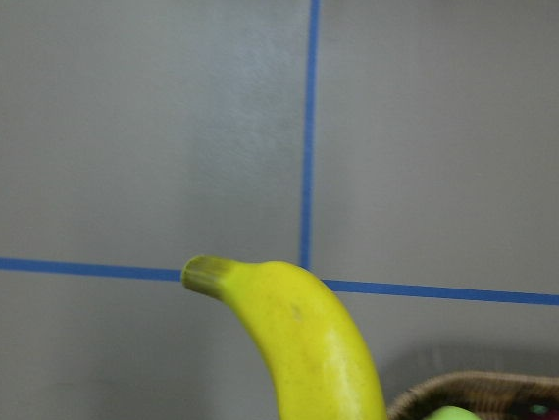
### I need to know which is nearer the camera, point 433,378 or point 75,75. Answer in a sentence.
In this photo, of point 433,378 and point 75,75, the one closer to the camera is point 433,378.

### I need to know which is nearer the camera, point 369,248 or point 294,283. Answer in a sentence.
In this photo, of point 369,248 and point 294,283, the one closer to the camera is point 294,283.

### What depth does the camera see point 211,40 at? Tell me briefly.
The range from the camera to point 211,40 is 18.8 inches.

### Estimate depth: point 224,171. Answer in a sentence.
Seen from the camera, point 224,171 lies at a depth of 17.4 inches.

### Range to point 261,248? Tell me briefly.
Point 261,248 has a depth from the camera of 16.7 inches.

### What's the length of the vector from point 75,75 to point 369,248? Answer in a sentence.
Taking depth into account, point 75,75 and point 369,248 are 13.4 inches apart.

